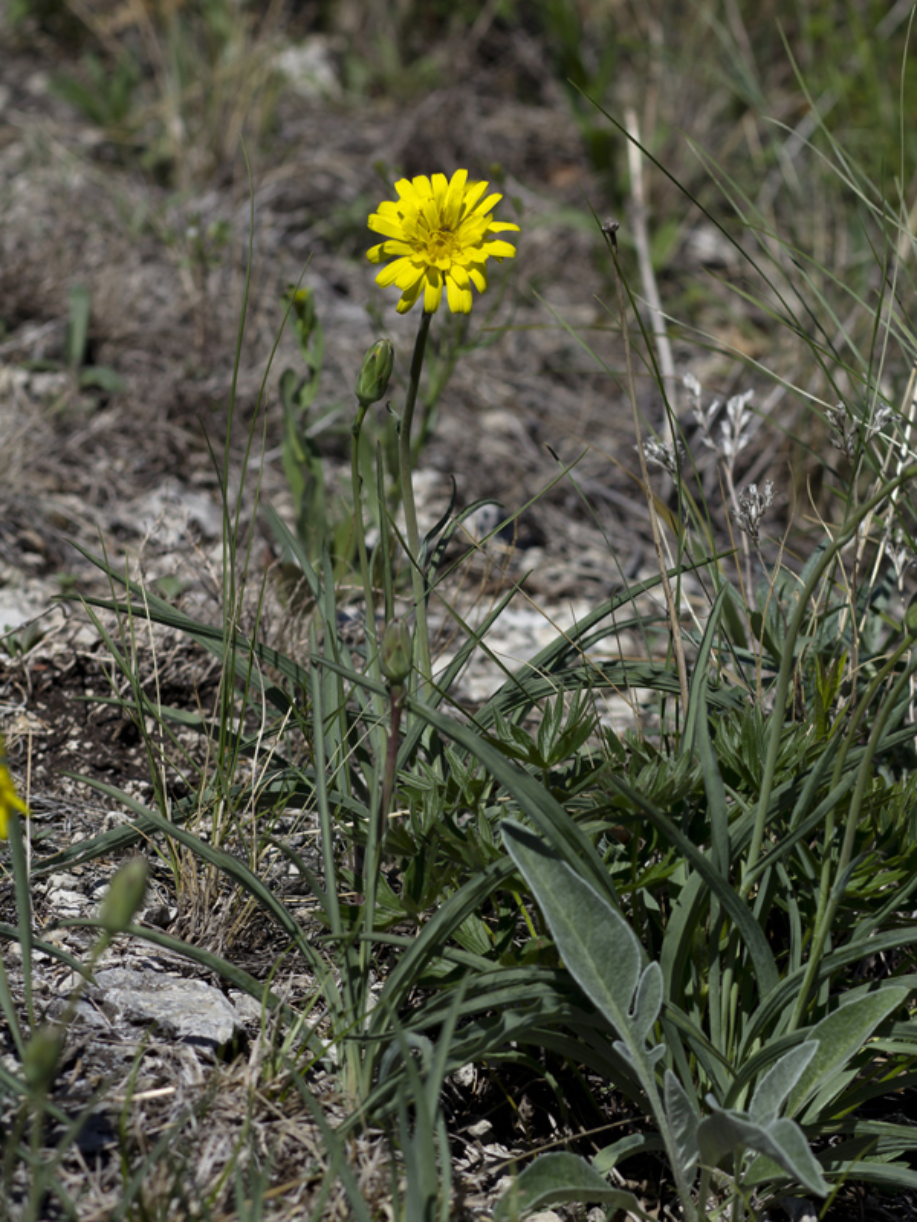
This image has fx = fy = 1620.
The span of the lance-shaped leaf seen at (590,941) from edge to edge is 1.8 cm.
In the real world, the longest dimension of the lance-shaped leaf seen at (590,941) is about 7.1 cm.
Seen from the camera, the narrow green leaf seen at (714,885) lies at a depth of 41.4 cm.
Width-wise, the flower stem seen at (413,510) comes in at 0.3 cm.
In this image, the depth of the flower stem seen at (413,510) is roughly 48.3 cm.
